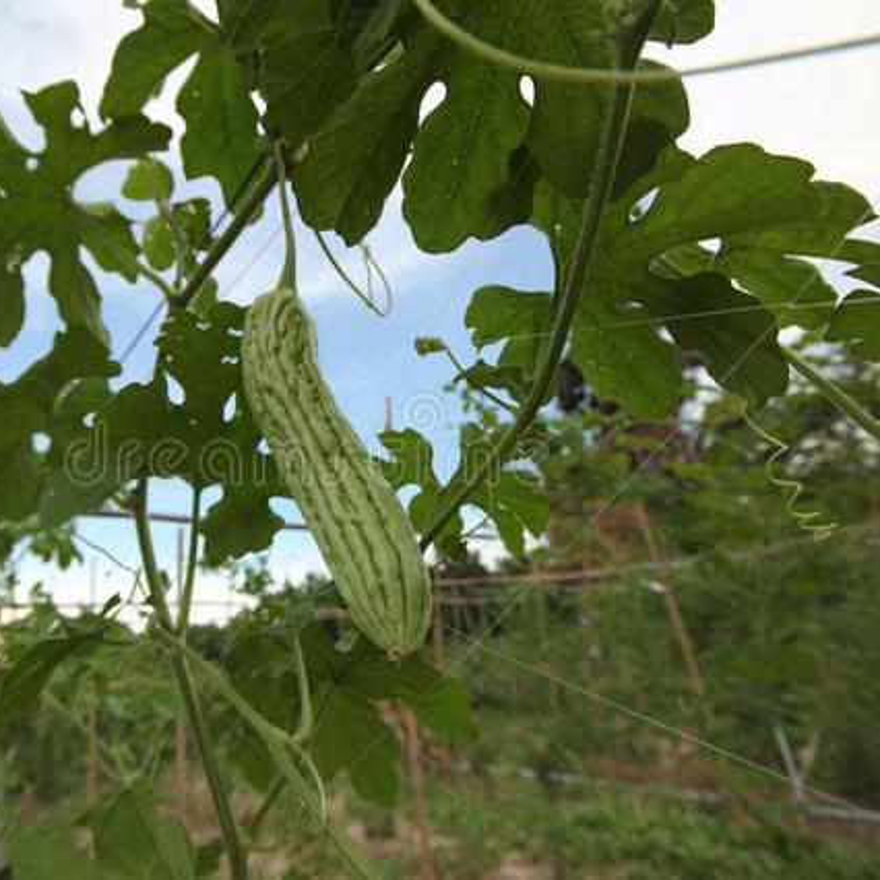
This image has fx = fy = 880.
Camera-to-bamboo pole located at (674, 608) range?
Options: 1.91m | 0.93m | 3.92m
3.92m
